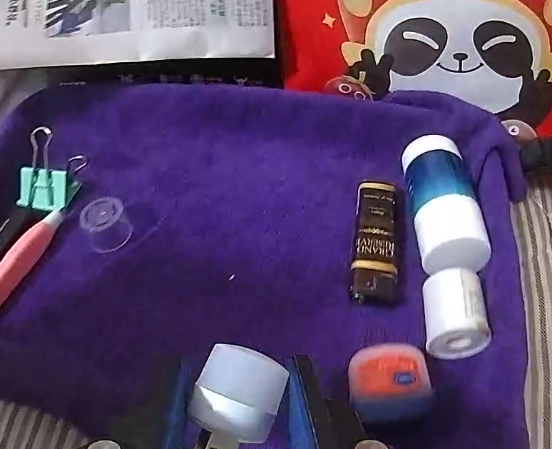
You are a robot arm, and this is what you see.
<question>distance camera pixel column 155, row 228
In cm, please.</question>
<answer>24.3 cm, roughly.</answer>
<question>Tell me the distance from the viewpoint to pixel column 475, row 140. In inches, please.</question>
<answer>Roughly 9.2 in from the viewpoint.</answer>
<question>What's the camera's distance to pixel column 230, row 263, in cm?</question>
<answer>Roughly 22.5 cm from the viewpoint.</answer>
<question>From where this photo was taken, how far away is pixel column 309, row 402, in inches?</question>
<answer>Around 3.7 in.</answer>
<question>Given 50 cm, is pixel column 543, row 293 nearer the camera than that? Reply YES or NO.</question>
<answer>YES</answer>
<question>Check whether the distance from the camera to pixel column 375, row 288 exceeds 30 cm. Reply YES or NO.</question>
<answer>NO</answer>
